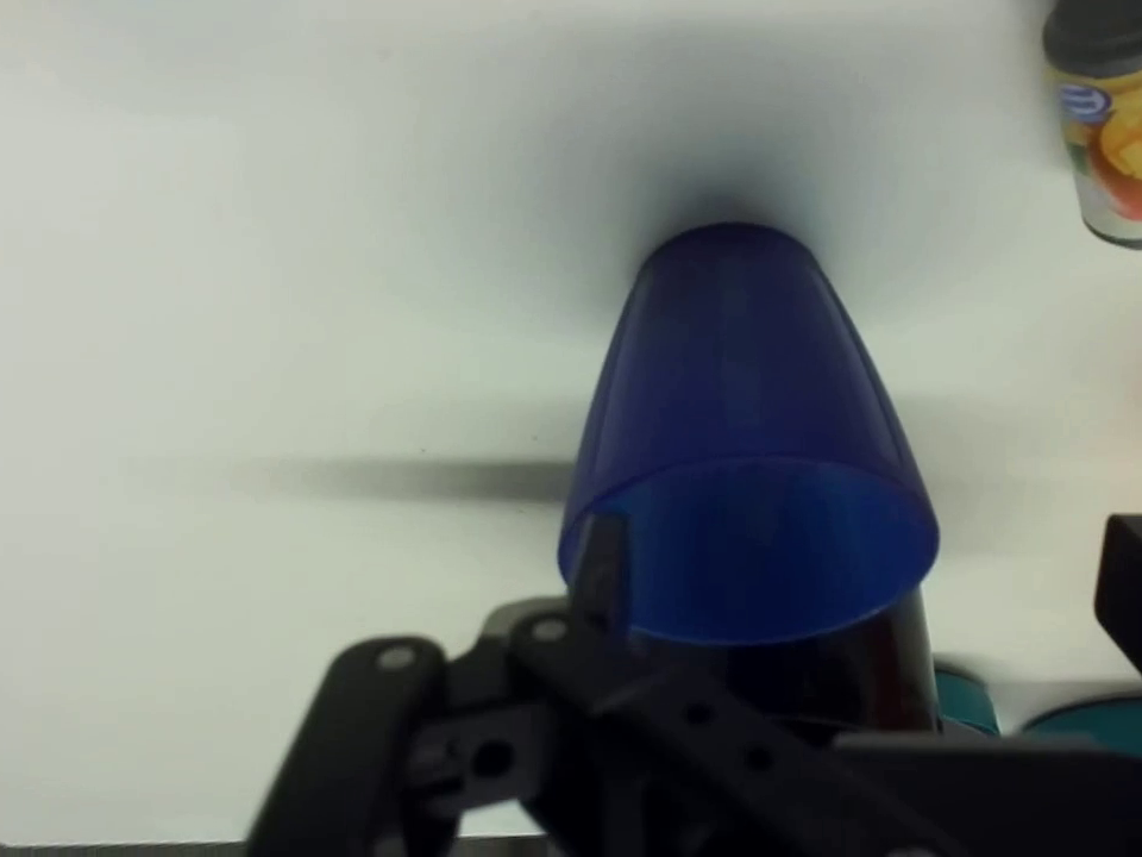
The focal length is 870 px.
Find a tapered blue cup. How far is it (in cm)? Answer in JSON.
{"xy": [744, 454], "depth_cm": 15.0}
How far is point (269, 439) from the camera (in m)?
0.28
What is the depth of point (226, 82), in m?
0.18
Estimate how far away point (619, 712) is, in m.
0.09
